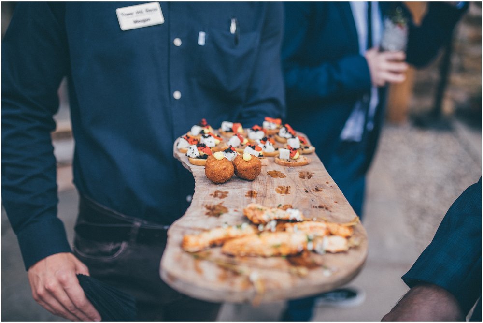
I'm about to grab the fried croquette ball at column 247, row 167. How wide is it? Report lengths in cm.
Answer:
~4.3 cm
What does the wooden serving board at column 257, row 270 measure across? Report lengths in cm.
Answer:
~24.1 cm
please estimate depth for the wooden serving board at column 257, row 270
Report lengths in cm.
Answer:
~64.8 cm
